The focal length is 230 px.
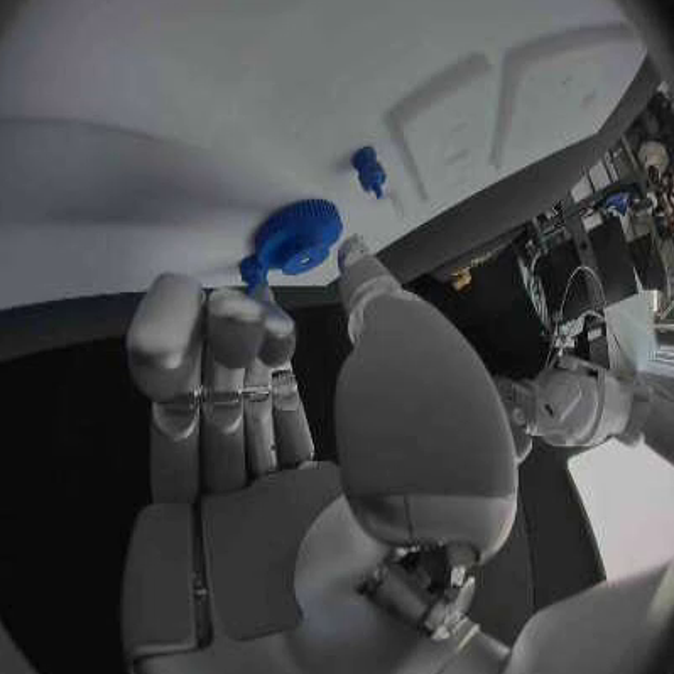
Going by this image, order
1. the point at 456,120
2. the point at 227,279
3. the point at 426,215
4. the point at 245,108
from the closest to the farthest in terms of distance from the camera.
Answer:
the point at 245,108 → the point at 456,120 → the point at 227,279 → the point at 426,215

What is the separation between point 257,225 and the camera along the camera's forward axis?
0.126 meters

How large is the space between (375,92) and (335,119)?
1.9 cm

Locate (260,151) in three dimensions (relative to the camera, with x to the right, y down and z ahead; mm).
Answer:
(-30, -62, 79)

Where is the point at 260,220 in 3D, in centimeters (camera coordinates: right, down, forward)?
(-4.4, -5.6, 12.3)

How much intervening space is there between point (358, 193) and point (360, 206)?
1.8 centimetres

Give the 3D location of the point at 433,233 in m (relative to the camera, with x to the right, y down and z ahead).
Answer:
(0.144, -0.121, 0.308)

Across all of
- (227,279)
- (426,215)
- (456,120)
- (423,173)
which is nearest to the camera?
(456,120)

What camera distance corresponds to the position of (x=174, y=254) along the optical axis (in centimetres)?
10.8

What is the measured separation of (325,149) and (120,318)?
19.3cm

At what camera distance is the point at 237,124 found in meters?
0.062

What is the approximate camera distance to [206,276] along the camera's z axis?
0.149 meters

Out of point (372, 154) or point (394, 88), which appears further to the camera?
point (372, 154)

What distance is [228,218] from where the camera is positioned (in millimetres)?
108

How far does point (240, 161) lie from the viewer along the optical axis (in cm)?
7.8

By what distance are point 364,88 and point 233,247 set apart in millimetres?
107

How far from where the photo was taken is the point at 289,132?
3.00 inches

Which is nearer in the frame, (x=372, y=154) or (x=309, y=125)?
(x=309, y=125)

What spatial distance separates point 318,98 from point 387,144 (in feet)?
0.167

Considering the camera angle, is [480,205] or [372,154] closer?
[372,154]

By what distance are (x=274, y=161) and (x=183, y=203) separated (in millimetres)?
45

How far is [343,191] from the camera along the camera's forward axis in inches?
5.16

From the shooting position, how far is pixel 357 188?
0.133m
